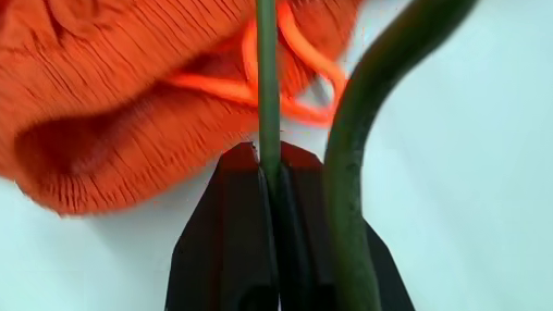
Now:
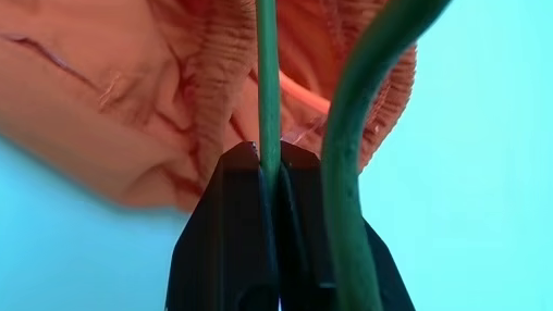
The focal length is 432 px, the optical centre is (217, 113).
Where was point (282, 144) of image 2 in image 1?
on the gripper
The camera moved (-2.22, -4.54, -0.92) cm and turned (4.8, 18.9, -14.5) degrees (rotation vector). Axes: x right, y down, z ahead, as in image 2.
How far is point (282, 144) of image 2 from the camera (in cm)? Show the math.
In image 1: it moves with the camera, so can't triangulate
Depth ≈ 8.4 cm
